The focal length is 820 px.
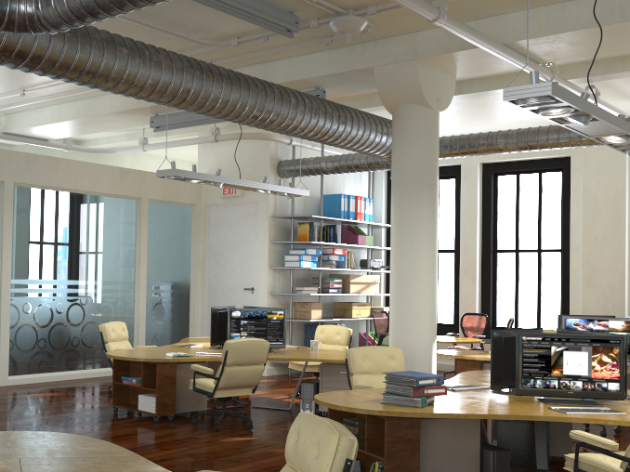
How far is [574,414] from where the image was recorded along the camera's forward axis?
258 inches

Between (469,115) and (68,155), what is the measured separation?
7604mm

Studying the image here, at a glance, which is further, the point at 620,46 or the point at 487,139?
the point at 487,139

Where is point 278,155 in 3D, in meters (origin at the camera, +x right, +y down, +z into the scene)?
(-0.65, -1.41, 14.79)

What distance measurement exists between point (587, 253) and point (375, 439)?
31.8 feet

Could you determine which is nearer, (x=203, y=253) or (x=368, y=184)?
(x=203, y=253)

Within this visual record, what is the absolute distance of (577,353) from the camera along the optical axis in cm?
717

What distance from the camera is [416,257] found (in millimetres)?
9857

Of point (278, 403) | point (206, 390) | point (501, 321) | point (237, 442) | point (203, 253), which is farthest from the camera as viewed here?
point (501, 321)

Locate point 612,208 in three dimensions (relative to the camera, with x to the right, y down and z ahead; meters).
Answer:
(4.76, -0.44, 15.12)

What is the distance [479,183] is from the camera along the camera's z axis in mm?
16658

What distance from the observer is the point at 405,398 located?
255 inches

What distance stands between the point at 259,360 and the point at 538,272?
841cm

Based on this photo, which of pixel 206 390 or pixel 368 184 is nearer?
pixel 206 390

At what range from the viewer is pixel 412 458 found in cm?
634

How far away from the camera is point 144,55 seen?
7258mm

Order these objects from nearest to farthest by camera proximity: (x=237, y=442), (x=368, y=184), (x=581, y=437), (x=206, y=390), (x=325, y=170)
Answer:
(x=581, y=437) → (x=237, y=442) → (x=206, y=390) → (x=325, y=170) → (x=368, y=184)

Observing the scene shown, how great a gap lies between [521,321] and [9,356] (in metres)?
14.4

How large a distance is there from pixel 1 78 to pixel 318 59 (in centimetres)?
446

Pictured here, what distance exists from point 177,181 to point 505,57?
7.11 metres

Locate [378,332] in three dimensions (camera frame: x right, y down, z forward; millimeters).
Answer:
(1086, 1718, 15327)

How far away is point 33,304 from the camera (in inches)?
473

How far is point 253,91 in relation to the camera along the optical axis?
8.63 metres
